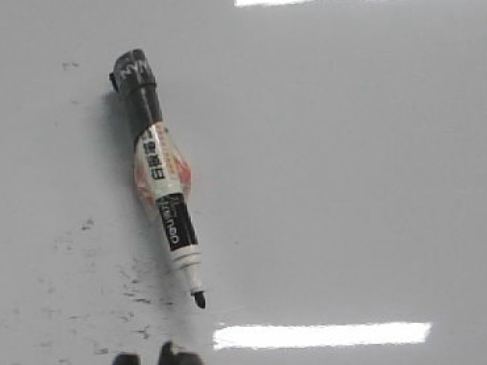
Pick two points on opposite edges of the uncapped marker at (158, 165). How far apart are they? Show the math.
Actual span ≈ 11.9 cm
Endpoints: (117, 58), (198, 270)
Apparent span = sqrt((198 - 117)^2 + (270 - 58)^2) = 227 px
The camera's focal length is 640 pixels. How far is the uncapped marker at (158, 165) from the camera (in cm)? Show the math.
Depth = focal length * actual span / apparent span = 640 * 11.9 / 227 = 33.6 cm
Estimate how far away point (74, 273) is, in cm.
34.1
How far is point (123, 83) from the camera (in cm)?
33.5
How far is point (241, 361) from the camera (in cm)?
33.0
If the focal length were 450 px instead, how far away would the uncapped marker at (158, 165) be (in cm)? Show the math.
Depth = focal length * actual span / apparent span = 450 * 11.9 / 227 = 23.6 cm
